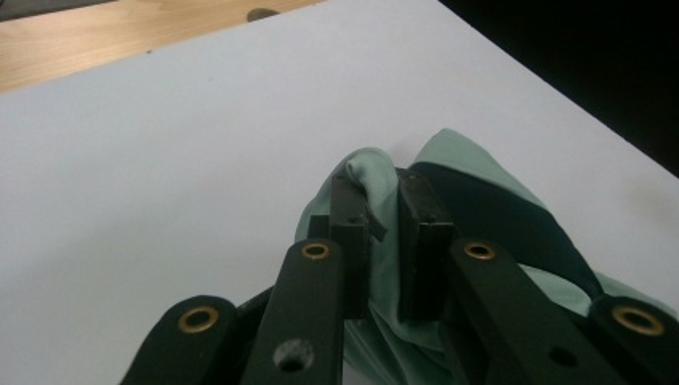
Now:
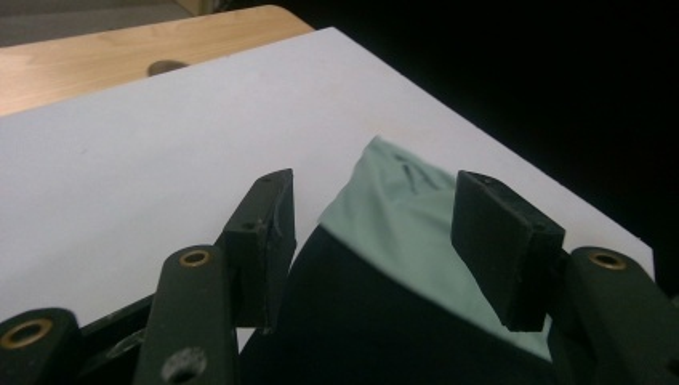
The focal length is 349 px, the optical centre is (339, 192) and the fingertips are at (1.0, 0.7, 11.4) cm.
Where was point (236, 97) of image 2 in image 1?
[322, 41]
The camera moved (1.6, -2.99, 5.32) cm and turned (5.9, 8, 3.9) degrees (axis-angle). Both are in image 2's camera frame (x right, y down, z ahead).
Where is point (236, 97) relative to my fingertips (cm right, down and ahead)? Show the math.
In image 1: (322, 41)
Lens distortion: small
Without the rotation = (322, 41) rotated by (-5.9, -8, -3.9) degrees = (265, 83)
Parallax in x = 265 − 236 = 29 px
Pixels from centre = 265 − 339 = -74 px
Depth = (focal length × move right − pixels from centre × move ahead) / parallax = (349 × 1.6 − (-74) × 5.32) / 29 = (558.4 − (-393.68)) / 29 = 952.08 / 29 = 32.8 cm
Right of the camera = (x − centre x) × depth / focal length = (236 − 339) × 32.8 / 349 = -9.7 cm
Down from the camera = (y − centre y) × depth / focal length = (97 − 192) × 32.8 / 349 = -8.9 cm
Offset = (right, down, depth) − fingertips = (-9.7, -8.9, 32.8) − (1.0, 0.7, 11.4) = (-10.7, -9.6, 21.4) cm
Would the fingertips close on that exact spot? no
